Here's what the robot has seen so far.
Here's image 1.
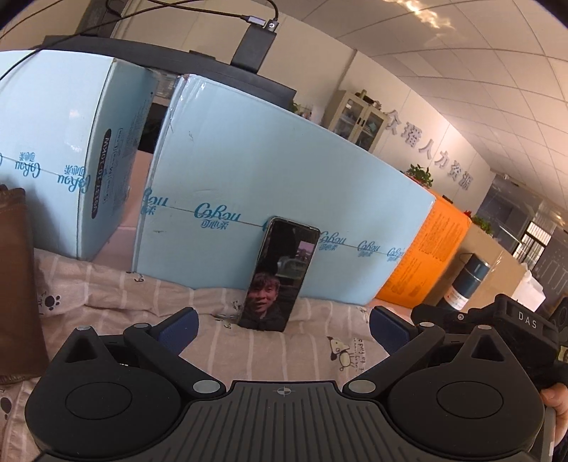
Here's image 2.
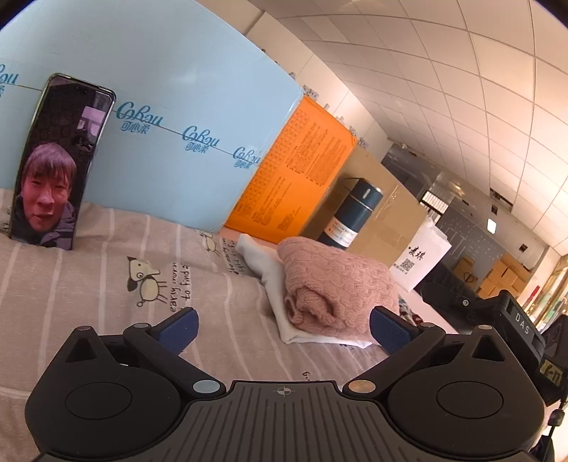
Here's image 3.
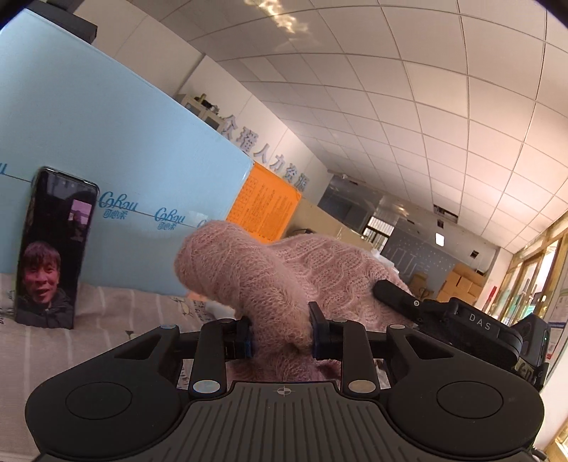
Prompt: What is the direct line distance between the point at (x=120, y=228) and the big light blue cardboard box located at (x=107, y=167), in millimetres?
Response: 82 mm

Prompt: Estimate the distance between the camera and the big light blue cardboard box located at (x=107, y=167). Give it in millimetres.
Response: 232 mm

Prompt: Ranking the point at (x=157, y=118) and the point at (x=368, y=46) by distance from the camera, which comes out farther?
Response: the point at (x=368, y=46)

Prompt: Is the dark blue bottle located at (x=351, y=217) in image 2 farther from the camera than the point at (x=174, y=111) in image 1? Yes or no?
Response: yes

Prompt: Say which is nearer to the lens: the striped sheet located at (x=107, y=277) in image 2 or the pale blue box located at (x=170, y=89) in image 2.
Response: the striped sheet

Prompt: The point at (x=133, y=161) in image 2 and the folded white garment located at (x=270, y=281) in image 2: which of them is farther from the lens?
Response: the folded white garment located at (x=270, y=281) in image 2

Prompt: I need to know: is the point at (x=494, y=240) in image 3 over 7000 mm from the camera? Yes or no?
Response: no

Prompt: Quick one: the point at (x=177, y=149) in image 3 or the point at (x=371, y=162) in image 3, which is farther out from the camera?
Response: the point at (x=371, y=162) in image 3

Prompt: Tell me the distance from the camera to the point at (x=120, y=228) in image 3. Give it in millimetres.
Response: 283 mm

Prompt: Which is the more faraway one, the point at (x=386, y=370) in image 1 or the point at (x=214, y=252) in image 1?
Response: the point at (x=214, y=252) in image 1

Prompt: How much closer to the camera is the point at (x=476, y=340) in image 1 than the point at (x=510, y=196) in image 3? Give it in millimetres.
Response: 2424 mm

